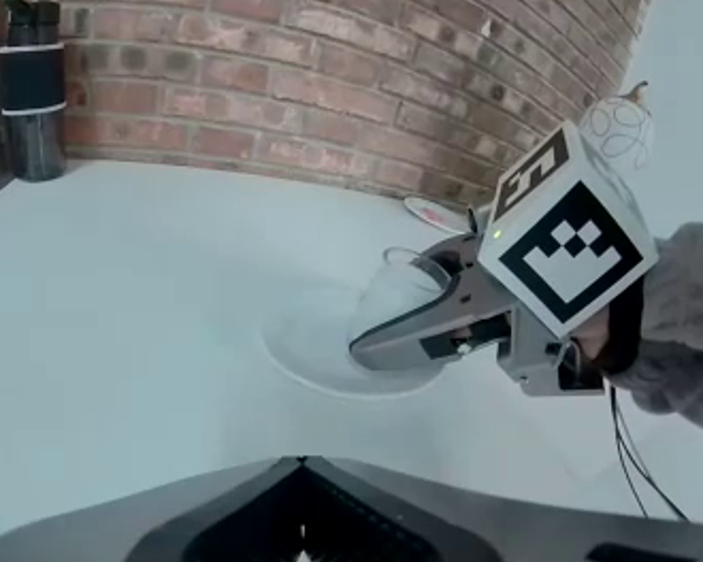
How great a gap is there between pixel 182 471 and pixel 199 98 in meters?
0.54

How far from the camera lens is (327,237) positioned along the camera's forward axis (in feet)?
1.45

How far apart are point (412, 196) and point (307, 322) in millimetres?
529

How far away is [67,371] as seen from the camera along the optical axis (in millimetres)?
156

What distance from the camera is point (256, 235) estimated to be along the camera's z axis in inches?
15.13

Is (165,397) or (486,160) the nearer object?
(165,397)

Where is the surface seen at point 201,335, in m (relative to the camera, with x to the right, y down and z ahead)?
(-0.114, 0.041, 0.227)

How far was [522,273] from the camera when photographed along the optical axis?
145 millimetres

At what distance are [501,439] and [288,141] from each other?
1.810ft

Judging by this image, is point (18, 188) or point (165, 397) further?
point (18, 188)

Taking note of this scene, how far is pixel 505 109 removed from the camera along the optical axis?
2.214 ft

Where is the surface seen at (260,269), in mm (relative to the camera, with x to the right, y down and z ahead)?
(-94, -13, 327)

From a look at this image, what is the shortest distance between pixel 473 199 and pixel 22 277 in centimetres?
86.7

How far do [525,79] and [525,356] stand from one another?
74.6cm

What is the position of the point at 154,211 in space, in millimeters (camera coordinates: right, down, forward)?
(-242, -91, 354)

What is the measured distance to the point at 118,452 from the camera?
0.438ft

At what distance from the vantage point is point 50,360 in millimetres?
155

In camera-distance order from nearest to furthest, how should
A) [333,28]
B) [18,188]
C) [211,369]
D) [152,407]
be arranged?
1. [152,407]
2. [211,369]
3. [18,188]
4. [333,28]

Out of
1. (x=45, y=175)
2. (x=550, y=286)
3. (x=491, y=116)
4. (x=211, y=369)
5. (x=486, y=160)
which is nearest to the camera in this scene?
(x=550, y=286)

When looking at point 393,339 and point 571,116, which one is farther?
point 571,116

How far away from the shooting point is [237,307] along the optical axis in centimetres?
26.5

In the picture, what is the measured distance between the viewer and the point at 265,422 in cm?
18.7

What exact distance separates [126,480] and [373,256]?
374 mm
